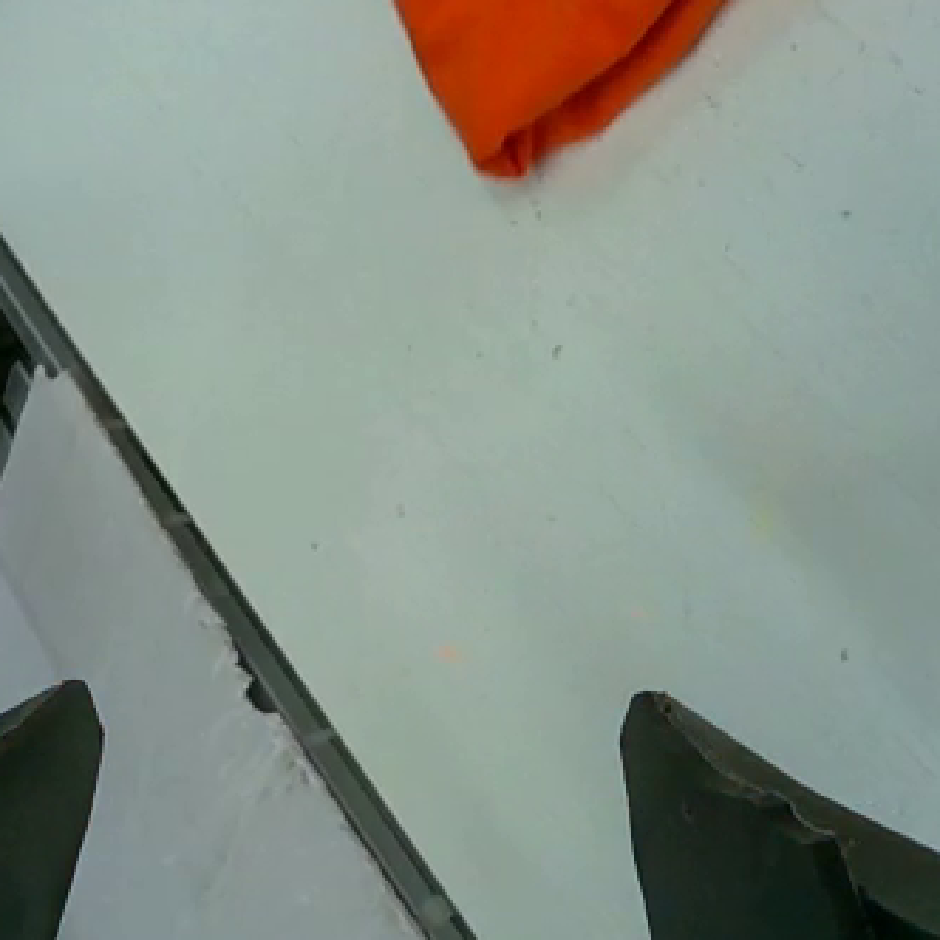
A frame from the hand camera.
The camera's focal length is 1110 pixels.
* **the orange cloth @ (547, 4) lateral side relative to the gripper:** right
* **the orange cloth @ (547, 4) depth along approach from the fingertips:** 0.160 m
